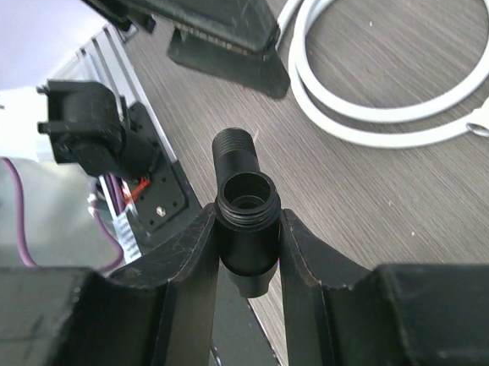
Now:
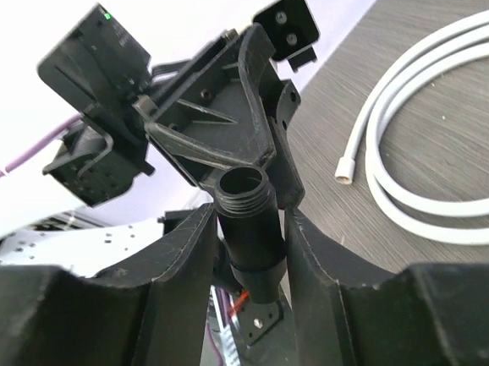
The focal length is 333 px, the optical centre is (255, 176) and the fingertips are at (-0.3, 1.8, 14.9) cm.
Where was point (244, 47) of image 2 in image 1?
out of view
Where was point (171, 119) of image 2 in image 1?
out of view
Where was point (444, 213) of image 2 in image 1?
[357, 116]
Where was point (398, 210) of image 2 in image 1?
[315, 107]
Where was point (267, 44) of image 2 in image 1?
out of view
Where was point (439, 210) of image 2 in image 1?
[353, 113]
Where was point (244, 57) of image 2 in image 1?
out of view
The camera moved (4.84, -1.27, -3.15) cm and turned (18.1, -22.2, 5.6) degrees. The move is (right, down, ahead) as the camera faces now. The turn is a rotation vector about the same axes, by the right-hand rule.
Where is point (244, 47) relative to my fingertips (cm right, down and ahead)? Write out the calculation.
Same point in image 1: out of view, so can't triangulate
Depth: about 19.5 cm
Right of the camera = (x - centre x) * depth / focal length = (244 - 255) * 19.5 / 333 = -0.6 cm
Down from the camera = (y - centre y) * depth / focal length = (47 - 176) * 19.5 / 333 = -7.6 cm
Offset = (right, down, depth) - fingertips = (-0.6, -7.6, 19.5) - (-0.3, 1.8, 14.9) = (-0.3, -9.4, 4.6) cm
Between the fingers? no
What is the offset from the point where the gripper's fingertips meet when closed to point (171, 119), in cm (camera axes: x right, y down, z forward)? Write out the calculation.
Same point in image 1: out of view, so can't triangulate
Depth: about 18.7 cm
Right of the camera = (x - centre x) * depth / focal length = (171 - 255) * 18.7 / 333 = -4.7 cm
Down from the camera = (y - centre y) * depth / focal length = (119 - 176) * 18.7 / 333 = -3.2 cm
Offset = (right, down, depth) - fingertips = (-4.7, -3.2, 18.7) - (-0.3, 1.8, 14.9) = (-4.4, -5.0, 3.8) cm
Between the fingers? no
